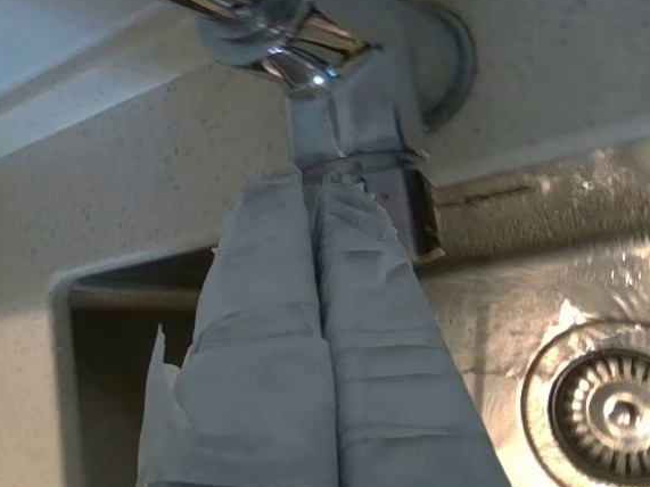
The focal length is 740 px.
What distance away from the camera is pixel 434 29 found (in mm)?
283

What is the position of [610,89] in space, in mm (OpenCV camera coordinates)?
(99, -54, 269)

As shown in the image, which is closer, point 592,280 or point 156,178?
point 156,178

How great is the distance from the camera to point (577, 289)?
0.501m

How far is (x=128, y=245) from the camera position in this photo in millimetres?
382

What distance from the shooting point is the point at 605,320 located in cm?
49.2

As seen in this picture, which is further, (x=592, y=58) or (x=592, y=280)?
(x=592, y=280)

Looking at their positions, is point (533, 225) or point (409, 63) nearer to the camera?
point (409, 63)

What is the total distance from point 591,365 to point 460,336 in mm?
88

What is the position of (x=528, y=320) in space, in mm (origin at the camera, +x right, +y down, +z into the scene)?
(136, 52, 516)

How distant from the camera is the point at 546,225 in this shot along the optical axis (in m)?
0.431

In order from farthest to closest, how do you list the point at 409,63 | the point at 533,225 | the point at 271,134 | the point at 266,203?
the point at 533,225 > the point at 271,134 > the point at 409,63 > the point at 266,203

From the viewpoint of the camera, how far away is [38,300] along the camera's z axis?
0.432m

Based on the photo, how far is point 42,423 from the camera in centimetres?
43.1

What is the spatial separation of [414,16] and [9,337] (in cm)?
32.8

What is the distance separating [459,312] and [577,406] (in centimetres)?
9.8

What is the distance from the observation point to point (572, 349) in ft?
1.650

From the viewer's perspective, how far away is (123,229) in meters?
0.382

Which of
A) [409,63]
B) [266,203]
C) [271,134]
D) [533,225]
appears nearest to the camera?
[266,203]

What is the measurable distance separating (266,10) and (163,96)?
0.160 metres

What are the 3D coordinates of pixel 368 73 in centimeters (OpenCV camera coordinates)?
(1.3, -5.6, 24.3)

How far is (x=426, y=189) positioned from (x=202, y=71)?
0.151 meters
